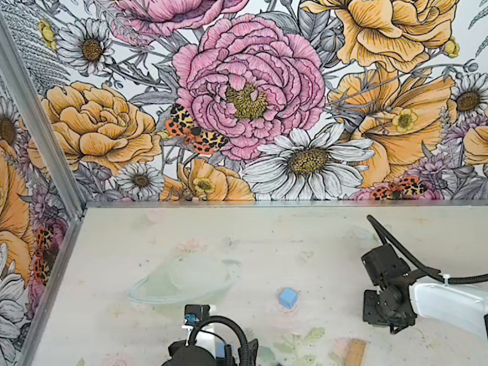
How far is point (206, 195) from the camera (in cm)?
126.6
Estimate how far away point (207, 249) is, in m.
1.142
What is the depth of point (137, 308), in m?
1.033
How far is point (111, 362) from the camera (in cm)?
94.6
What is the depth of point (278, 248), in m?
1.141
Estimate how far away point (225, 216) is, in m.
1.220
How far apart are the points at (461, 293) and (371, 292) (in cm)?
30.1
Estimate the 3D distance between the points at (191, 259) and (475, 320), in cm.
71.4
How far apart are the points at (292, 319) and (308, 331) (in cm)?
5.1
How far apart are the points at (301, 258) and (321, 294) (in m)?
0.111
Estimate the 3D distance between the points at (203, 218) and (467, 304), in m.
0.775
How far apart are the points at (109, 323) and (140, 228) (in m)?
0.284
